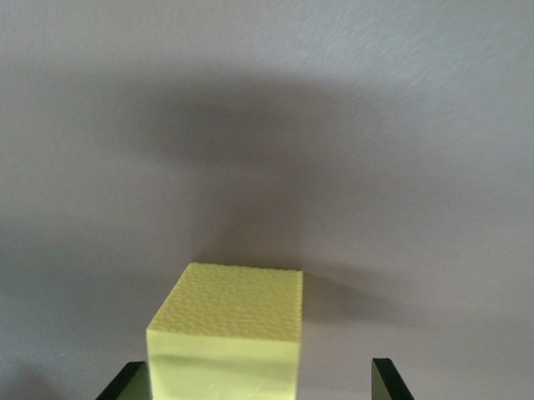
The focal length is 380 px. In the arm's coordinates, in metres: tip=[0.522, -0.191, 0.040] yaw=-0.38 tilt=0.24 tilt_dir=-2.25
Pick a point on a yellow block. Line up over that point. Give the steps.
Yellow block: pixel (223, 337)
Spot straight below the gripper: (260, 366)
Offset right in the image ≈ -0.012 m
Offset up in the image ≈ 0.024 m
Image right, in the arm's axes = (cos(yaw), sin(yaw)) = (cos(-0.38), sin(-0.38)) = (0.929, -0.371)
Image up, in the arm's axes = (-sin(yaw), cos(yaw)) = (0.371, 0.929)
Move = offset right × image right + offset up × image up = -0.012 × (0.929, -0.371) + 0.024 × (0.371, 0.929) = (-0.002, 0.027) m
New position = tip + move = (0.522, -0.191) + (-0.002, 0.027) = (0.520, -0.164) m
Distance to move = √((-0.002)² + 0.027²) = 0.027 m
Lined up already (within 0.02 m)? 0.027 ≥ 0.02, so no
